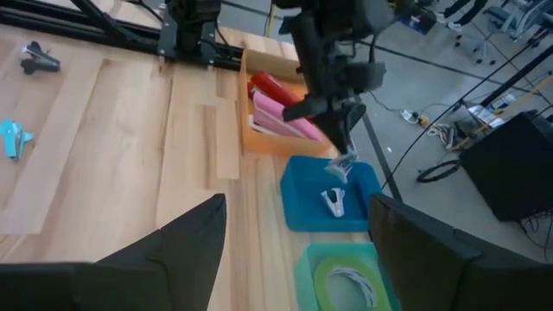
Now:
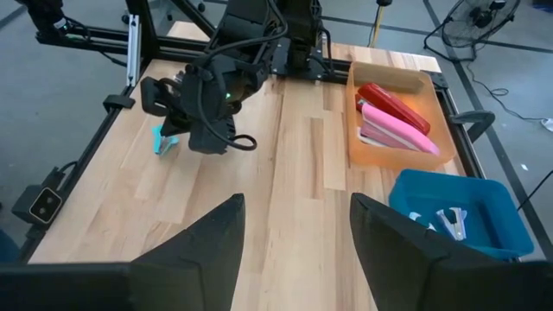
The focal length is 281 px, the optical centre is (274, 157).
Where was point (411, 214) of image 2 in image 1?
[299, 197]
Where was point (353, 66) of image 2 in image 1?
[246, 53]
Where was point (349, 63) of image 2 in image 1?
[242, 50]
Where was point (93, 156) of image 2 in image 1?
out of view
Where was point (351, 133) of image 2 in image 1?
[244, 121]
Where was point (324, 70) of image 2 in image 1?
[217, 55]
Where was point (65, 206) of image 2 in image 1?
out of view
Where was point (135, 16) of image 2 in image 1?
out of view
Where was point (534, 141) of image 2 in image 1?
[395, 128]
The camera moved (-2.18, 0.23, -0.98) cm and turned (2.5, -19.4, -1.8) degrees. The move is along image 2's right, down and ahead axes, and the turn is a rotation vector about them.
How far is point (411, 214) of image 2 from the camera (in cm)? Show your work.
Same point in image 1: (299, 197)
Lens distortion: small
Corrected for the turn = (299, 197) rotated by (-2.5, 19.4, 1.8) degrees = (401, 217)
Parallax in x = 401 − 411 = -10 px
Pixels from centre = 401 − 274 = 127 px
Depth = (focal length × move right − pixels from centre × move ahead) ÷ parallax = (281 × (-2.18) − 127 × (-0.98)) ÷ (-10) = (-612.58 − (-124.46)) ÷ (-10) = -488.12 ÷ (-10) = 48.8 cm
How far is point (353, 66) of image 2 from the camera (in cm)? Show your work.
Same point in image 1: (246, 53)
Lens distortion: small
Corrected for the turn = (246, 53) rotated by (-2.5, 19.4, 1.8) degrees = (345, 65)
Parallax in x = 345 − 353 = -8 px, too small to triangulate
Estimated depth ≈ 64.9 cm
